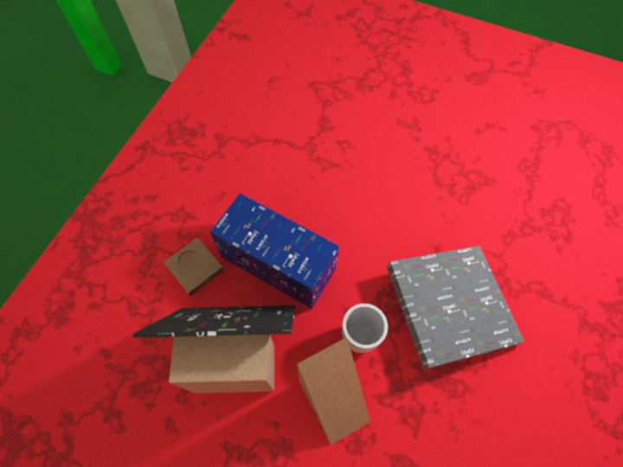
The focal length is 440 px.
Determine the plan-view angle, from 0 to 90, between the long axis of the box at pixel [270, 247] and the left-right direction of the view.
30 deg

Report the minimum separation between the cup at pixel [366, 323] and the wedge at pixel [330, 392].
1.7 cm

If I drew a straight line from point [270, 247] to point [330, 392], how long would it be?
20.0 cm

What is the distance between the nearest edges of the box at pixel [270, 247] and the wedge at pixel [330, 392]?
8.3 cm

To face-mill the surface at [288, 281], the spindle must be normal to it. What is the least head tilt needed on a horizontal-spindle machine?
1 deg

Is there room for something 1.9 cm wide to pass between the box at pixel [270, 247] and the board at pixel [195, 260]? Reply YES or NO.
NO

